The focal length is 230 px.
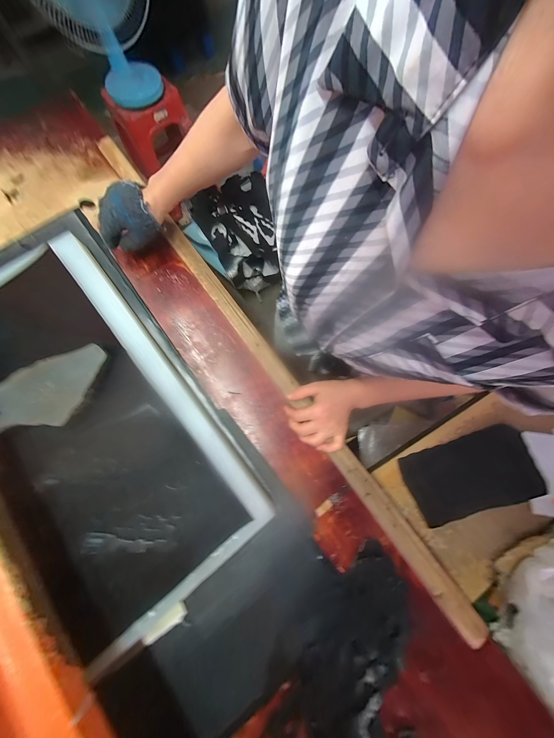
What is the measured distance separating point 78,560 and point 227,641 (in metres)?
0.234

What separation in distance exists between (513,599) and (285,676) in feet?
1.496

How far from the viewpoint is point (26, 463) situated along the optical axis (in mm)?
331

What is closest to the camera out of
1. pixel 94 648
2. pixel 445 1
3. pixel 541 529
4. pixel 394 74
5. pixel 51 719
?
pixel 445 1

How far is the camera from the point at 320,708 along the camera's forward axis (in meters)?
0.321

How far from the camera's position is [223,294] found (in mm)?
443

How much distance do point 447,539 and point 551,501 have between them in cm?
25.4

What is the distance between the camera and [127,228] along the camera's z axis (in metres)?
0.396

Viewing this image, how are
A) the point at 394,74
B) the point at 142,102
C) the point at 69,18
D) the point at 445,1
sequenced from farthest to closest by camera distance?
1. the point at 142,102
2. the point at 69,18
3. the point at 394,74
4. the point at 445,1

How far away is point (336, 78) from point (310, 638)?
58.6 centimetres

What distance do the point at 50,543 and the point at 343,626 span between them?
1.394 feet

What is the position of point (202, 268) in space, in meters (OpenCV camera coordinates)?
(-0.142, -0.194, 0.448)

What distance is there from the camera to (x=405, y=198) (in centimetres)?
13.4

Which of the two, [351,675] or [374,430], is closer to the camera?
[351,675]

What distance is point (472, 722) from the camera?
1.326ft

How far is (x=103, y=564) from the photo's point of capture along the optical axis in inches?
12.19

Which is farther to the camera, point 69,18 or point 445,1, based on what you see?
point 69,18

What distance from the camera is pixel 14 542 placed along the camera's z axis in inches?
10.37

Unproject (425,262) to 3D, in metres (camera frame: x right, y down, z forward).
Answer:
(0.100, -0.072, 0.158)

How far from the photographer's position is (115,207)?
38.2 cm

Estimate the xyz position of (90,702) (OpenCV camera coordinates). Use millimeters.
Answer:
(-184, 329, 231)

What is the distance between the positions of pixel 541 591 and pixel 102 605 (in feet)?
2.547

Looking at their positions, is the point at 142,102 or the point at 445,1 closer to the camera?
the point at 445,1
